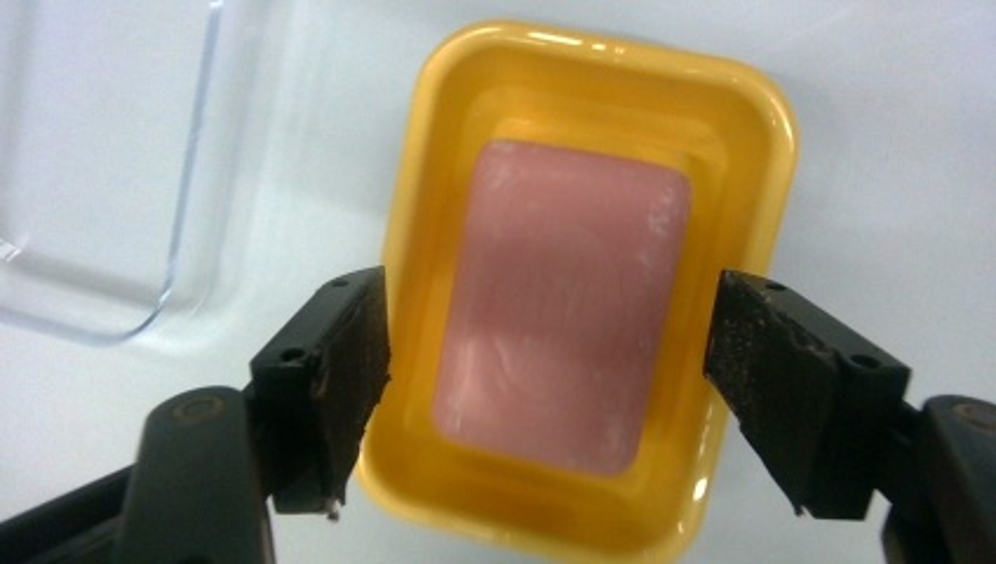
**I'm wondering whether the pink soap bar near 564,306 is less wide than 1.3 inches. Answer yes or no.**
No.

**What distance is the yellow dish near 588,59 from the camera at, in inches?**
4.7 inches.

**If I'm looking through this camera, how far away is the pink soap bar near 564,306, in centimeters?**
11.9 centimeters.

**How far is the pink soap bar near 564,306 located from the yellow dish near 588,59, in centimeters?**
5.8 centimeters.

